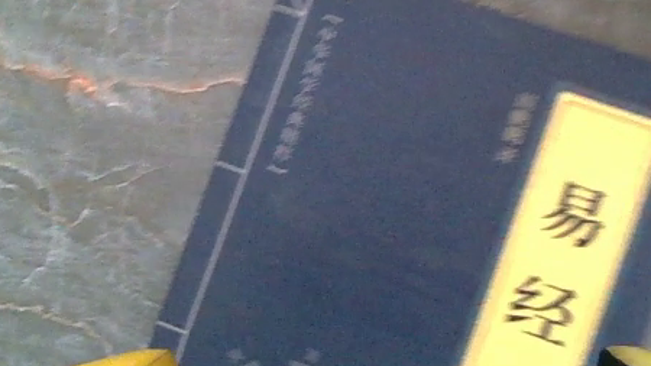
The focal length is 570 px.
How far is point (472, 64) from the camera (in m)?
0.173
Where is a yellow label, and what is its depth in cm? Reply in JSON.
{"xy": [562, 255], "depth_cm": 16.6}
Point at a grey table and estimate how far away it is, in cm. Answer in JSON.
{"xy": [61, 38], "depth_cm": 17.6}
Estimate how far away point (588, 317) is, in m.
0.165
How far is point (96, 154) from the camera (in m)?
0.174
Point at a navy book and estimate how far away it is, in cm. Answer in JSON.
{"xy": [408, 298], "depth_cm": 16.8}
